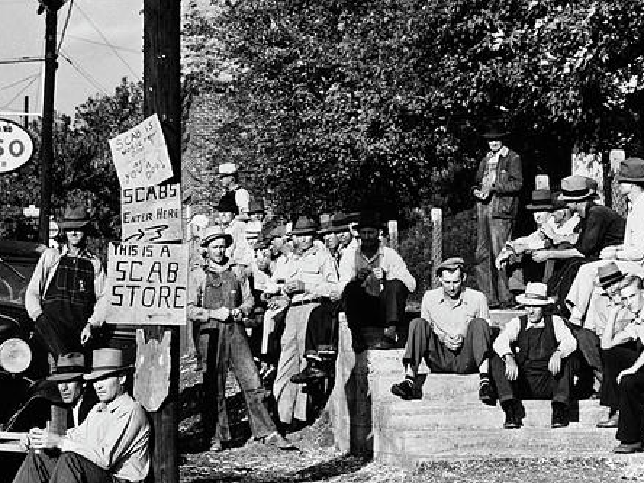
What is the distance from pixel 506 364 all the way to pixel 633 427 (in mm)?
1096

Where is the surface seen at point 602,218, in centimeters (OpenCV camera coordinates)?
(242, -20, 1227)

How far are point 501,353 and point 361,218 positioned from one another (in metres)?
3.19

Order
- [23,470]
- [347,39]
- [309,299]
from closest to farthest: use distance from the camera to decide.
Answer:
[23,470] < [309,299] < [347,39]

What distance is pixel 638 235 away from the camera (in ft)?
37.1

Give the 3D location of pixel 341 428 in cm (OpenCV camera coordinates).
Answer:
(18, 172, 1326)

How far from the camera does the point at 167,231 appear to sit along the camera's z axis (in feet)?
32.5

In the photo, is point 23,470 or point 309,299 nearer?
point 23,470

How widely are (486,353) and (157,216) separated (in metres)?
3.15

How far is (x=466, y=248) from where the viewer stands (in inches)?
816

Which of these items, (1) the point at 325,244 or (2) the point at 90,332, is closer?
(2) the point at 90,332

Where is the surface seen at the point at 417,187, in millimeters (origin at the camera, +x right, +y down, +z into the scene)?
(1950, -1103, 29443)

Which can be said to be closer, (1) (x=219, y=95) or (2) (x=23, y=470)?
(2) (x=23, y=470)

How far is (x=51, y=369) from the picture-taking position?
12.1 metres

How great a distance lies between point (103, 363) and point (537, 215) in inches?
225

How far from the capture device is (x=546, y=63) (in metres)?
18.1

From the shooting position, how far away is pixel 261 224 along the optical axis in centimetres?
1627

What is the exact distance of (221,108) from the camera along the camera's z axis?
3598cm

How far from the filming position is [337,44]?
96.1 feet

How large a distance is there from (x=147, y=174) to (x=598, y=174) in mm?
15434

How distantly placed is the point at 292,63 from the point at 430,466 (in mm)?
20350

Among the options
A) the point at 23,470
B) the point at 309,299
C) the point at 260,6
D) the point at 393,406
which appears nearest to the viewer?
the point at 23,470

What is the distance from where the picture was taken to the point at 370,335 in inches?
520
